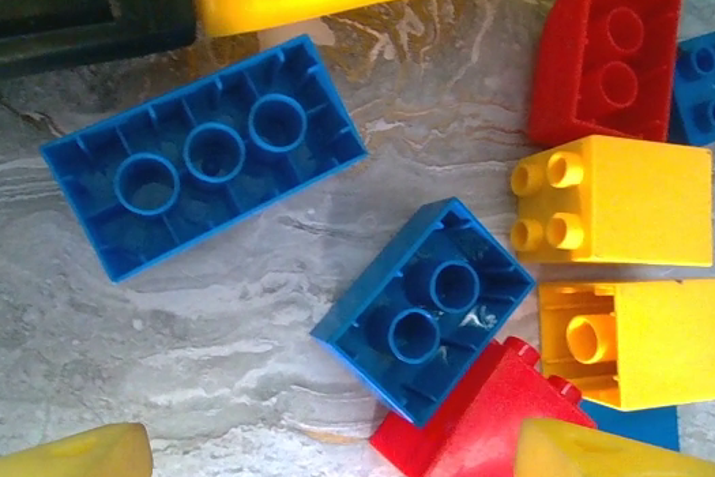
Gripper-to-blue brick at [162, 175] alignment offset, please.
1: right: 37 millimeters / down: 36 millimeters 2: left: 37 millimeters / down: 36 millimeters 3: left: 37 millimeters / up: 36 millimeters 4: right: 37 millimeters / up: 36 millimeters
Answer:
3
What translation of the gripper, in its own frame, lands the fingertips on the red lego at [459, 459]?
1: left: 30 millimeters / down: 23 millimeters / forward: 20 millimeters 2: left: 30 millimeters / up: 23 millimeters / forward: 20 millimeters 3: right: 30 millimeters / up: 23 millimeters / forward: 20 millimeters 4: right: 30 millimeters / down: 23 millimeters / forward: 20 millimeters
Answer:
4
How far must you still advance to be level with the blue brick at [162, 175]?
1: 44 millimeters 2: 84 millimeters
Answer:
1
